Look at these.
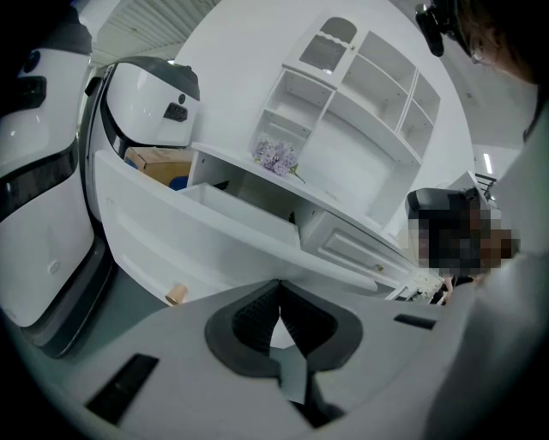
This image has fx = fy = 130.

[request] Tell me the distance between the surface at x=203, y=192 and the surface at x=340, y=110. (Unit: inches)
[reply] 34.1
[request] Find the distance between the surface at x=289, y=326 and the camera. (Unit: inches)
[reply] 3.4
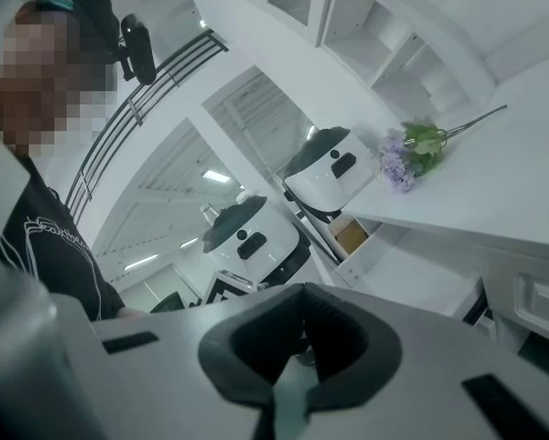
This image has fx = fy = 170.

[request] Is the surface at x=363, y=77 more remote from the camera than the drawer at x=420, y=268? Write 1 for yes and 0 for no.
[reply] 1
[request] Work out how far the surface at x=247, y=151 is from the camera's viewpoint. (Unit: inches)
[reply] 148.2
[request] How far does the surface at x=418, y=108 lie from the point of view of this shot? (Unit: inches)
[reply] 15.3
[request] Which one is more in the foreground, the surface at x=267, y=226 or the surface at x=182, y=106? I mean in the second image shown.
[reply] surface at x=267, y=226
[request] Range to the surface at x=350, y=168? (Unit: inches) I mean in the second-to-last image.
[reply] 32.0
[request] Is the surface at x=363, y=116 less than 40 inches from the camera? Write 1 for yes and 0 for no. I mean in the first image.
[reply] 1
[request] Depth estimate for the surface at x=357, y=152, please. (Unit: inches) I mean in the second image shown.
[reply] 32.2
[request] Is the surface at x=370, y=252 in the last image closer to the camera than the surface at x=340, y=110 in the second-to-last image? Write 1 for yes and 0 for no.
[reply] 1
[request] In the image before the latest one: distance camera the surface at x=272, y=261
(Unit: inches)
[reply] 4.1
